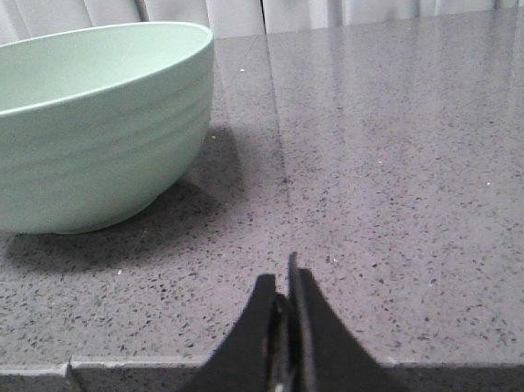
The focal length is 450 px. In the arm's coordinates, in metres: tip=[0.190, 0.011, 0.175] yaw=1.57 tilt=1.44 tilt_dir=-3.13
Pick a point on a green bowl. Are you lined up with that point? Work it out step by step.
Green bowl: at (99, 109)
Going straight down, the gripper lands: below the image
Error right in the image ~ -0.079 m
Error up in the image ~ 0.105 m
Image right, in the arm's axes = (cos(yaw), sin(yaw)) = (cos(1.57), sin(1.57)) = (0.001, 1.000)
Image up, in the arm's axes = (-sin(yaw), cos(yaw)) = (-1.000, 0.001)
Move = error right * image right + error up * image up = -0.079 * (0.001, 1.000) + 0.105 * (-1.000, 0.001) = (-0.105, -0.079) m
Target = tip + move = (0.190, 0.011) + (-0.105, -0.079) = (0.085, -0.068) m
Distance to move = sqrt((-0.105)**2 + (-0.079)**2) = 0.131 m
Lined up (within 0.02 m)? 0.131 >= 0.02, so no
